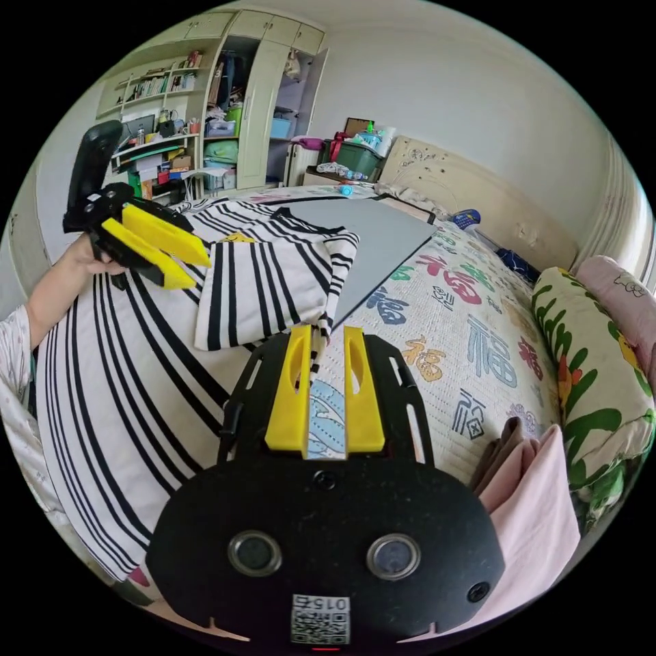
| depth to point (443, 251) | 56.6 cm |
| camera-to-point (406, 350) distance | 23.2 cm |
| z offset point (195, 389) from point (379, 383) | 6.3 cm |
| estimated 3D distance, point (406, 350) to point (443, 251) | 54.4 cm |
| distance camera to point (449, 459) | 15.1 cm |
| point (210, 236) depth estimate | 31.3 cm |
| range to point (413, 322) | 26.7 cm |
